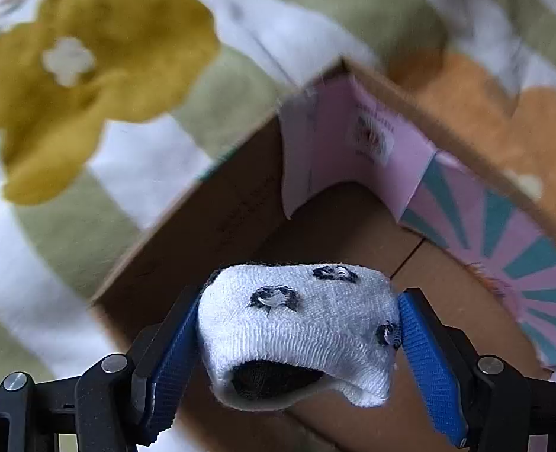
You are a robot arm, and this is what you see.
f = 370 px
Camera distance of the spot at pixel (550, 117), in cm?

24.5 centimetres

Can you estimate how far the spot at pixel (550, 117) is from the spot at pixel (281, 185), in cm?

25.0 centimetres

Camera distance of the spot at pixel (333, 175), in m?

0.229 metres

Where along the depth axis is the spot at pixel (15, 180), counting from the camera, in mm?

239 millimetres

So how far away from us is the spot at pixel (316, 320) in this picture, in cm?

9.8 centimetres

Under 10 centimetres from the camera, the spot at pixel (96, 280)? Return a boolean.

False

